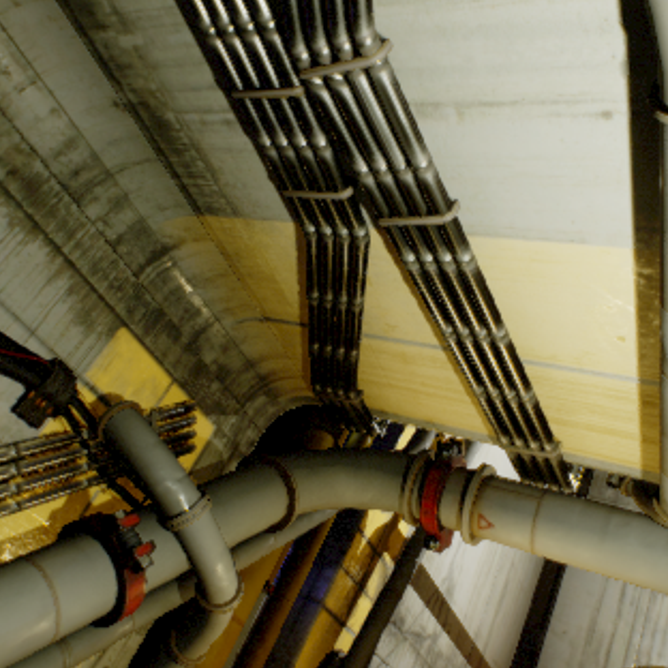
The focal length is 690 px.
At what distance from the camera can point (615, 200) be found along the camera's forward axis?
291 cm

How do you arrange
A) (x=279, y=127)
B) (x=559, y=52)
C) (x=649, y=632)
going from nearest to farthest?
(x=559, y=52) → (x=279, y=127) → (x=649, y=632)

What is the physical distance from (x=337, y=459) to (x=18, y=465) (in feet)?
8.05

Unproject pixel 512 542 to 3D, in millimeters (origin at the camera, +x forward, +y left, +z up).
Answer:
(5079, -1365, -1584)

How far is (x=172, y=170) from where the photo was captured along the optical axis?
13.9ft

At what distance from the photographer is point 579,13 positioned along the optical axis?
2370 millimetres

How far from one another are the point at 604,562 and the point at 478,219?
9.14ft

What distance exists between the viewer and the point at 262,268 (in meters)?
4.69

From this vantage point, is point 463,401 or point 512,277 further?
point 463,401

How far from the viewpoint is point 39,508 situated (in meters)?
4.33

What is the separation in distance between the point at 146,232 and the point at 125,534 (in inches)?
76.3

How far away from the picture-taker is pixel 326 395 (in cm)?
556

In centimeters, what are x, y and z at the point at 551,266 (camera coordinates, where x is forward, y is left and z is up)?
(340, -110, 34)

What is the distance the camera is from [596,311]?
11.5ft

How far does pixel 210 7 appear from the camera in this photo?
2955 mm

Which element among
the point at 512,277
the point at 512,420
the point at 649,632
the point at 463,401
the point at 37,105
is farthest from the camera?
the point at 649,632

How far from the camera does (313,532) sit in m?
7.29

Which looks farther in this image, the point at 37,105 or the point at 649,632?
the point at 649,632

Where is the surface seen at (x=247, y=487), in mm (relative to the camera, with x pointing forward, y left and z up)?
(5000, 616, -1120)

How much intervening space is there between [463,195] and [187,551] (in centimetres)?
276

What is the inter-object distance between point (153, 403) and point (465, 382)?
2.23 metres

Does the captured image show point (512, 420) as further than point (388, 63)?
Yes

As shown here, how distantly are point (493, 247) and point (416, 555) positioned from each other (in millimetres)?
5731
